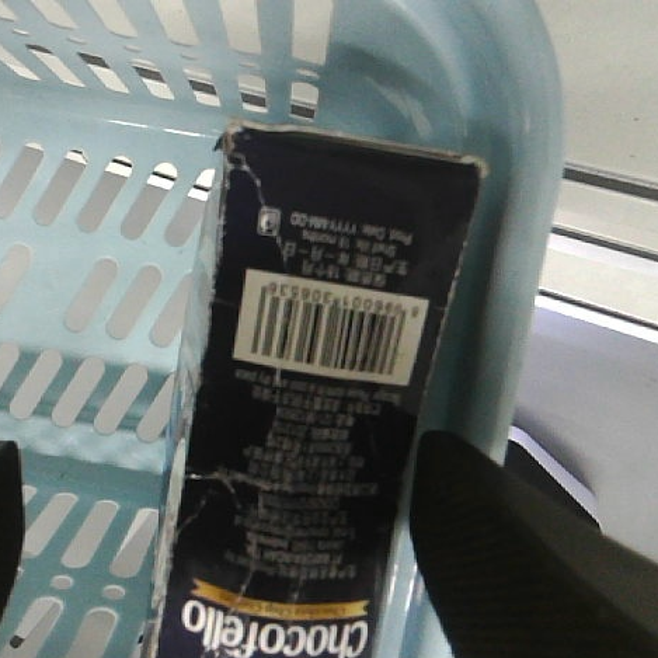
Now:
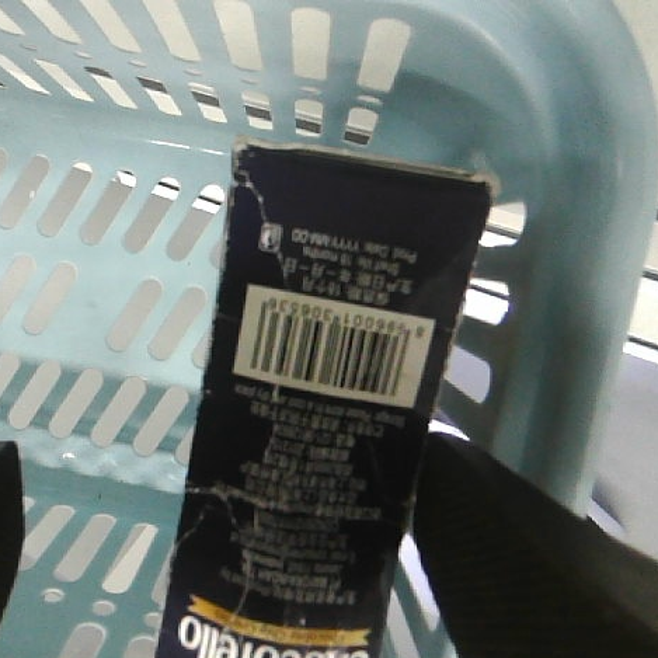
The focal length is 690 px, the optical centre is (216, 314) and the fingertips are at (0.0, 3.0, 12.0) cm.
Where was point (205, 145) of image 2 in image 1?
[155, 122]
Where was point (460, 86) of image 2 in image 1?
[389, 58]
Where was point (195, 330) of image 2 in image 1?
[153, 308]
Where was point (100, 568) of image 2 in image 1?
[60, 544]
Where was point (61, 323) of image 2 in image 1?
[17, 305]
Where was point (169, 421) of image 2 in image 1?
[129, 399]
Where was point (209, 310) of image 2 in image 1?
[168, 289]
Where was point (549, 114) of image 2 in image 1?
[466, 84]
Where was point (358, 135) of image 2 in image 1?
[304, 109]
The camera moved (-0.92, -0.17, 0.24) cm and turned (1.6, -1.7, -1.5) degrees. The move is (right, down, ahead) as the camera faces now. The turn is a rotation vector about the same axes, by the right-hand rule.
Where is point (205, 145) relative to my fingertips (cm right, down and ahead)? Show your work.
Same point in image 1: (155, 122)
Lens distortion: small
Corrected for the turn = (155, 122) rotated by (-1.6, 1.7, 1.5) degrees = (181, 142)
Parallax in x = 181 - 205 = -24 px
Pixels from centre = 181 - 216 = -35 px
Depth = (focal length * move right - pixels from centre * move ahead) / parallax = (690 * (-0.92) - (-35) * 0.24) / (-24) = (-634.8 - (-8.4)) / (-24) = -626.4 / (-24) = 26.1 cm
Right of the camera = (x - centre x) * depth / focal length = (205 - 216) * 26.1 / 690 = -0.4 cm
Down from the camera = (y - centre y) * depth / focal length = (145 - 314) * 26.1 / 690 = -6.4 cm
From the fingertips = (right, down, depth) - fingertips = (-0.4, -6.4, 26.1) - (0.0, 3.0, 12.0) = (-0.4, -9.4, 14.1) cm
Between the fingers? no
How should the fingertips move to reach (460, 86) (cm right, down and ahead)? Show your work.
Same point in image 1: (389, 58)
Lens distortion: small
Corrected for the turn = (389, 58) rotated by (-1.6, 1.7, 1.5) degrees = (416, 83)
Parallax in x = 416 - 460 = -44 px
Pixels from centre = 416 - 216 = 200 px
Depth = (focal length * move right - pixels from centre * move ahead) / parallax = (690 * (-0.92) - 200 * 0.24) / (-44) = (-634.8 - 48) / (-44) = -682.8 / (-44) = 15.5 cm
Right of the camera = (x - centre x) * depth / focal length = (460 - 216) * 15.5 / 690 = 5.5 cm
Down from the camera = (y - centre y) * depth / focal length = (86 - 314) * 15.5 / 690 = -5.1 cm
From the fingertips = (right, down, depth) - fingertips = (5.5, -5.1, 15.5) - (0.0, 3.0, 12.0) = (5.5, -8.1, 3.5) cm
Between the fingers? no
